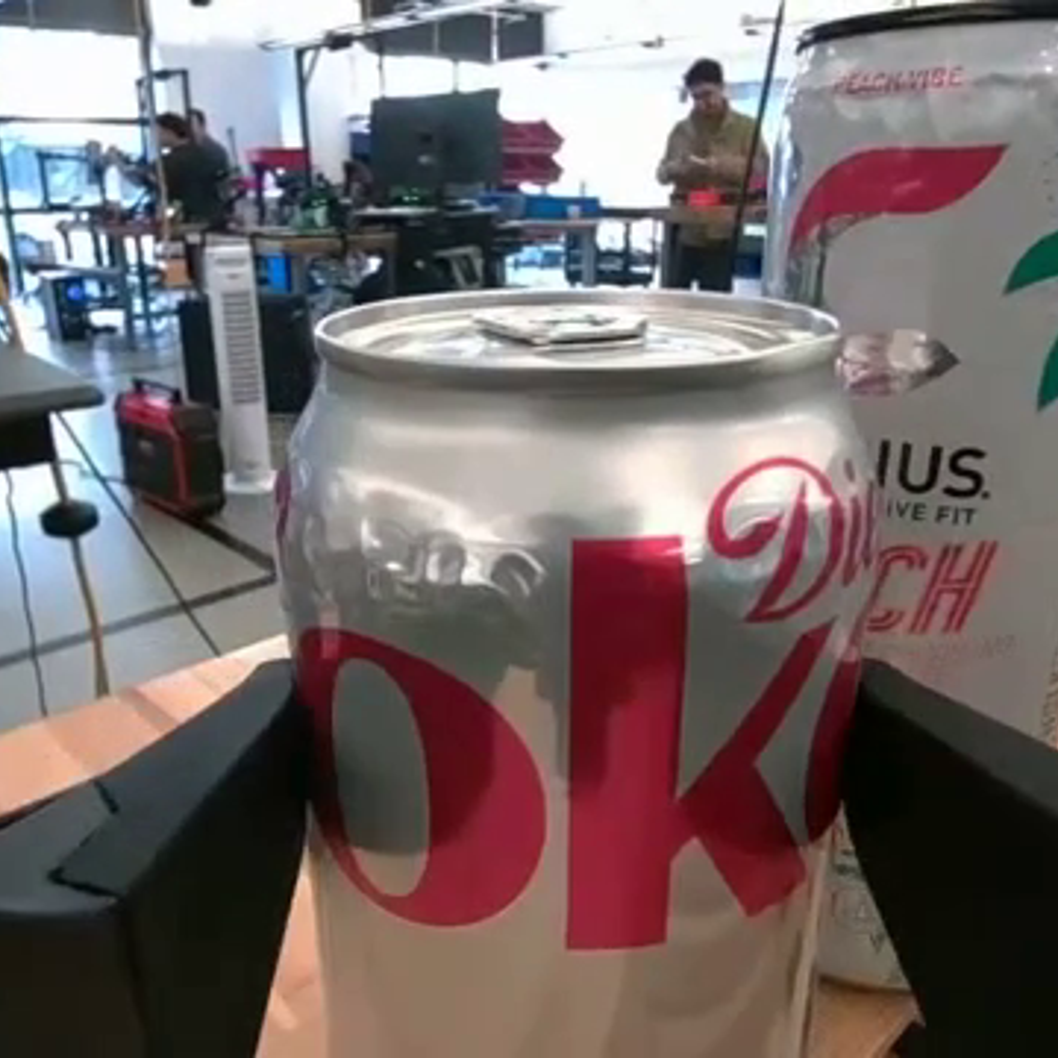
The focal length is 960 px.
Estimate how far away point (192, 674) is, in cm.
62.1
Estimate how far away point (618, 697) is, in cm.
8.4
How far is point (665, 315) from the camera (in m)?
0.11
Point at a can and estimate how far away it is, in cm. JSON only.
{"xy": [577, 527], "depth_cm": 8.1}
